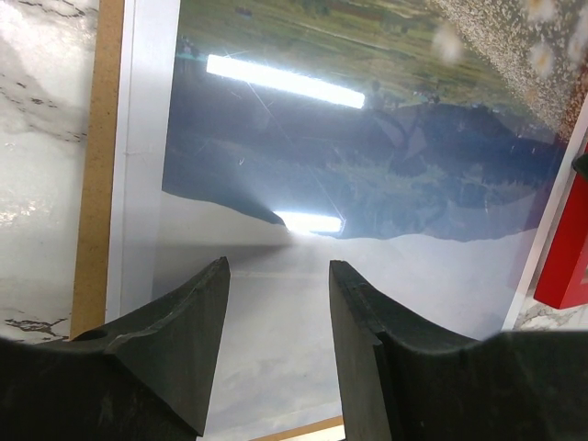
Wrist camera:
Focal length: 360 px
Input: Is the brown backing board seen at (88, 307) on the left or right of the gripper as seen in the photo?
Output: left
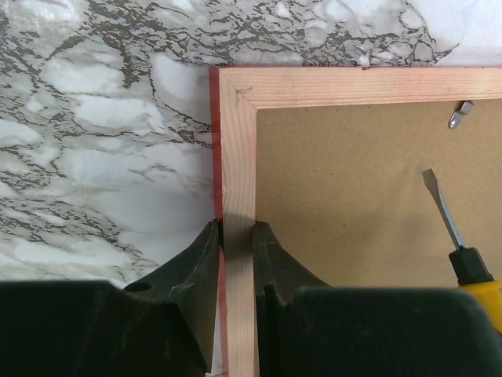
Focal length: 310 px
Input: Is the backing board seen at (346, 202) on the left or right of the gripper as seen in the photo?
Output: right
